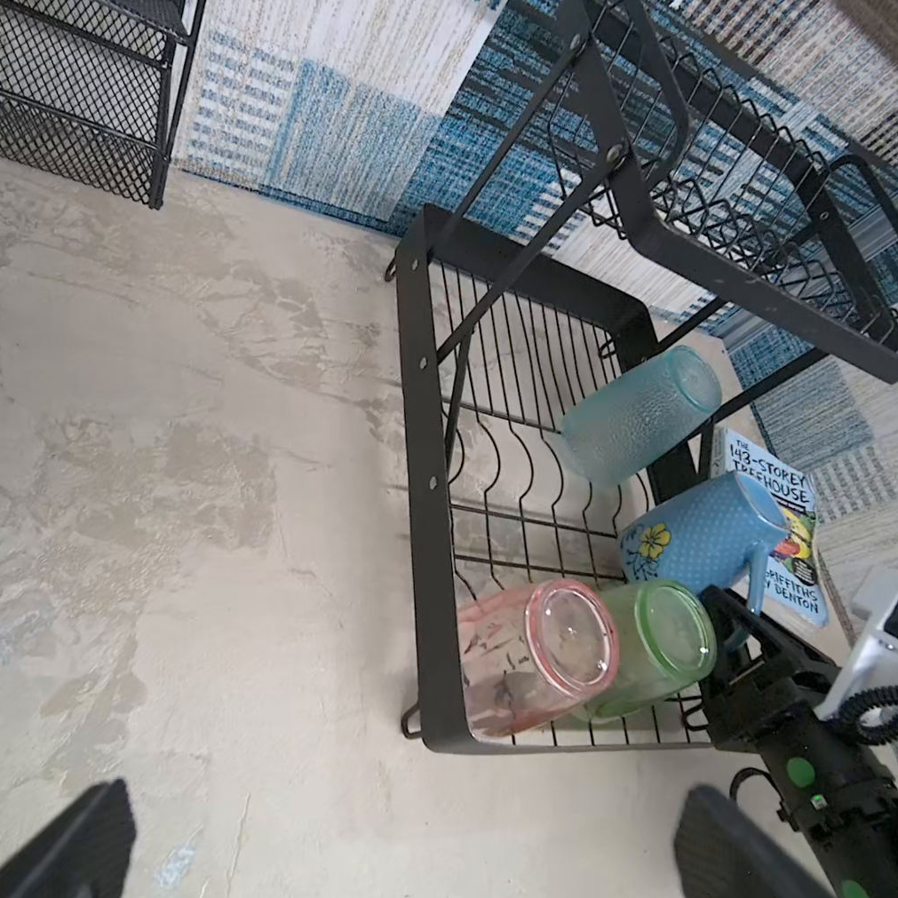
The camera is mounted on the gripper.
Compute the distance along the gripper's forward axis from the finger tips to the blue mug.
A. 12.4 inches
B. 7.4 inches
A. 12.4 inches
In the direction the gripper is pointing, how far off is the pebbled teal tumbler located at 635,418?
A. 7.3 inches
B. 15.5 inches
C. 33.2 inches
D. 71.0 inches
B. 15.5 inches
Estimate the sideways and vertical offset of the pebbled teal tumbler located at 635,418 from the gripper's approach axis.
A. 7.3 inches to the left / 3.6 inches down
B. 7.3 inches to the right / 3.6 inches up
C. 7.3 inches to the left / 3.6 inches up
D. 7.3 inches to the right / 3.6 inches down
D. 7.3 inches to the right / 3.6 inches down
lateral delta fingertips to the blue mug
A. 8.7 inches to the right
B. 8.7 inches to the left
A. 8.7 inches to the right
